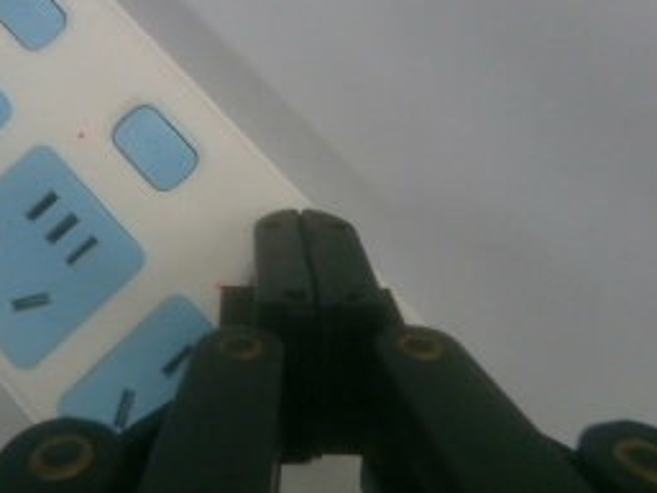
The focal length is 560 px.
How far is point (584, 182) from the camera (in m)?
0.142
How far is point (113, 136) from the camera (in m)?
0.115
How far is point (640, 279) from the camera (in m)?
0.139
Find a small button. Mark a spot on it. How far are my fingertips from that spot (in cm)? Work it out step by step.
Where the fingertips would meet: at (293, 252), depth ~ 11.2 cm
Small button: at (157, 146), depth ~ 11.5 cm
Ahead = object depth - fingertip depth = 11.5 - 11.2 = 0.3 cm
Right of the fingertips ~ -2.8 cm
Down from the fingertips ~ -2.2 cm
Total distance = sqrt(ahead**2 + right**2 + down**2) = sqrt(0.3**2 + (-2.8)**2 + (-2.2)**2) = 3.6 cm
